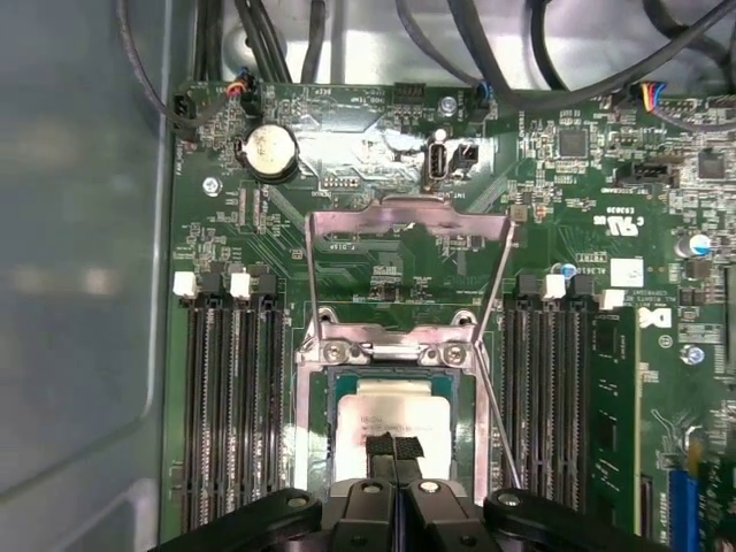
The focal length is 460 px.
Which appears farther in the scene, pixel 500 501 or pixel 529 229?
pixel 529 229

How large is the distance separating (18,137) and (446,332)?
14.8 centimetres

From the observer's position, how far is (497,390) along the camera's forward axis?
0.182m

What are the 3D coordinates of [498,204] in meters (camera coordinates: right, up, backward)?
(0.054, 0.032, -0.187)

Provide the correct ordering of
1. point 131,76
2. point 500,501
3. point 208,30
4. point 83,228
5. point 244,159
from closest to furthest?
point 500,501
point 83,228
point 131,76
point 244,159
point 208,30

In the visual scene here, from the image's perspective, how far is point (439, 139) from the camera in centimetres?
17.6

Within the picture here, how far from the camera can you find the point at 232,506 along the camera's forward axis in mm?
179

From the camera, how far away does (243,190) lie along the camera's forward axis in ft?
0.610

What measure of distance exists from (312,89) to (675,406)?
0.199 meters

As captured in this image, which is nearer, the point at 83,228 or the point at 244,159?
the point at 83,228

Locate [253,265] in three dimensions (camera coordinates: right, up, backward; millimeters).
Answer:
(-46, 7, -185)

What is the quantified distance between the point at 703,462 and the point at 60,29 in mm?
253

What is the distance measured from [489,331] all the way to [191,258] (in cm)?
12.5

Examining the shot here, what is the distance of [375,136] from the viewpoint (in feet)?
0.616

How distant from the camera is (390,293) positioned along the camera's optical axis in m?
0.185

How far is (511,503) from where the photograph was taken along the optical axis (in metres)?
0.108

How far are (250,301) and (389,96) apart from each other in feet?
0.334

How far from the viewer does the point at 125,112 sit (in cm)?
15.4

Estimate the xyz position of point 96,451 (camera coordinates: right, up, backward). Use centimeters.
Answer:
(-8.5, -5.3, -14.1)

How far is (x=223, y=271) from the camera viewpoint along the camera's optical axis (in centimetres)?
18.5

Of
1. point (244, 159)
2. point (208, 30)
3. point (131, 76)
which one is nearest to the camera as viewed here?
point (131, 76)

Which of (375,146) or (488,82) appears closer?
(488,82)
